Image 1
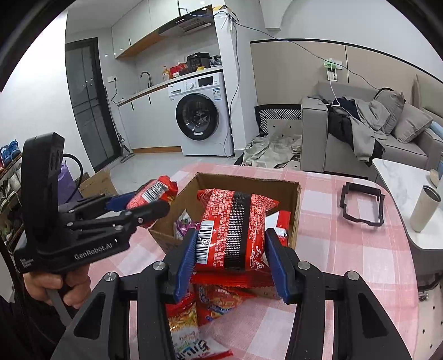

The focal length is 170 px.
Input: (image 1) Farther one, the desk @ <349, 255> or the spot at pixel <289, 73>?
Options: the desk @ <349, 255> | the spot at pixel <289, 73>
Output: the spot at pixel <289, 73>
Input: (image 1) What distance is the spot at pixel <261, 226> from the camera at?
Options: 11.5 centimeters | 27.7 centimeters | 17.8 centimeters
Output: 11.5 centimeters
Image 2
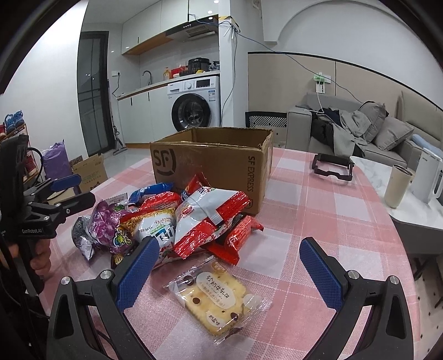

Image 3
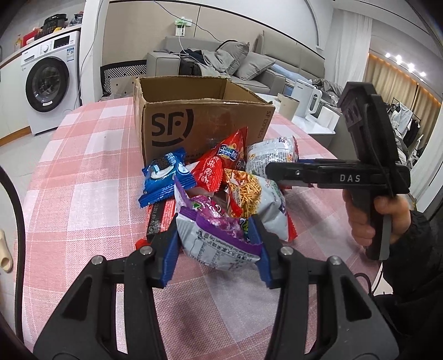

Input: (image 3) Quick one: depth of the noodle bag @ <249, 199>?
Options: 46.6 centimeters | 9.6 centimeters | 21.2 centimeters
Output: 21.2 centimeters
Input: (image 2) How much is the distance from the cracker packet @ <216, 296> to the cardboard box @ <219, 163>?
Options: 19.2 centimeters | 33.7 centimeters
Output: 19.2 centimeters
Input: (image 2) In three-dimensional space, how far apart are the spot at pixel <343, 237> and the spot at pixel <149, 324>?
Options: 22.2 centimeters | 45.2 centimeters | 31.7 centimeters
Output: 31.7 centimeters
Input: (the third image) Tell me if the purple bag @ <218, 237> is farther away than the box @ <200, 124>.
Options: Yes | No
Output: No
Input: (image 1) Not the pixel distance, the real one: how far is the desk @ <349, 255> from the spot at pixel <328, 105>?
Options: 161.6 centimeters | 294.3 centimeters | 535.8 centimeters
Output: 161.6 centimeters
